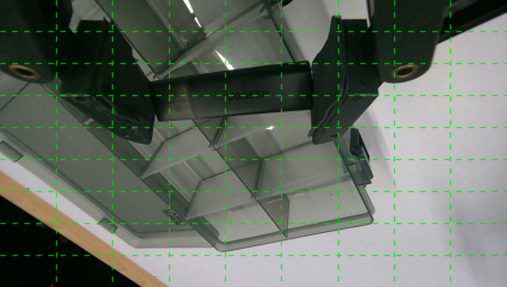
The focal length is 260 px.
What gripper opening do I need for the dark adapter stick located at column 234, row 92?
1.4cm.

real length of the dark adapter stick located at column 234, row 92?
5.3cm.

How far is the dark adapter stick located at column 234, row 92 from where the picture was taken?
8.5cm.

